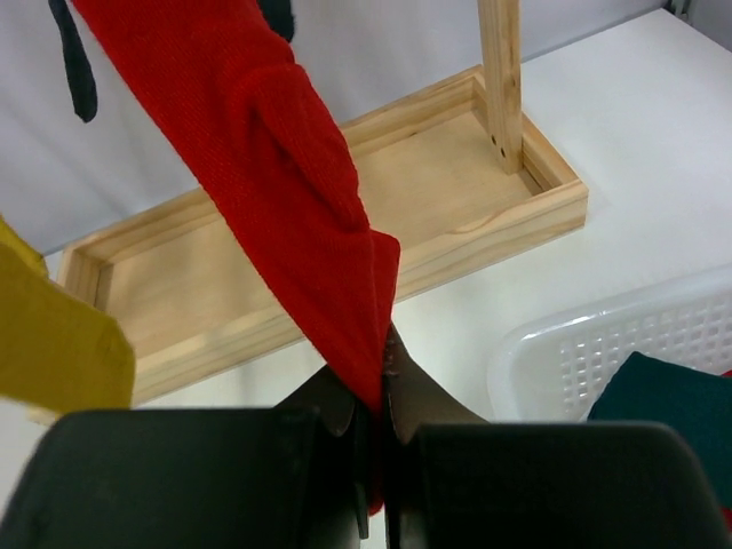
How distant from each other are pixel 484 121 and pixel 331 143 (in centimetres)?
47.9

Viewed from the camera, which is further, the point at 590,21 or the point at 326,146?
the point at 590,21

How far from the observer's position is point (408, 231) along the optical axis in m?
0.476

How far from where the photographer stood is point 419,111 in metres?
0.538

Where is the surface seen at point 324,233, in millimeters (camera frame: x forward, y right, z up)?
(89, -10, 8)

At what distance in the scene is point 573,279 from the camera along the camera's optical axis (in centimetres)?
39.5

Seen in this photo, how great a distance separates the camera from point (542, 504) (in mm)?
30

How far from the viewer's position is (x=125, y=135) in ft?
1.915

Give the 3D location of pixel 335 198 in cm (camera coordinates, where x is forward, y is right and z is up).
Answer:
(9.0, -0.7, 1.5)

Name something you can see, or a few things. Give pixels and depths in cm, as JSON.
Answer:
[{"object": "stand", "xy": [482, 173], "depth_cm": 49.2}, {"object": "white basket", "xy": [596, 353], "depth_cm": 28.4}, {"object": "teal sock", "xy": [674, 399], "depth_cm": 27.4}]

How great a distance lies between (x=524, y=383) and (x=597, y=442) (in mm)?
256

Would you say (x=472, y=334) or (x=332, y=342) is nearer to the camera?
(x=332, y=342)

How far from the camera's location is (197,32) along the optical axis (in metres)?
0.078

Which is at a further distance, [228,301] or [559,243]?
[228,301]

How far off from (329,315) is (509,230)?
1.111 feet

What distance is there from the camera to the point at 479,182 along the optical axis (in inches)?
19.11

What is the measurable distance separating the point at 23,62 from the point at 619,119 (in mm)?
663

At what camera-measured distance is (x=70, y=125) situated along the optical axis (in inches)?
21.97
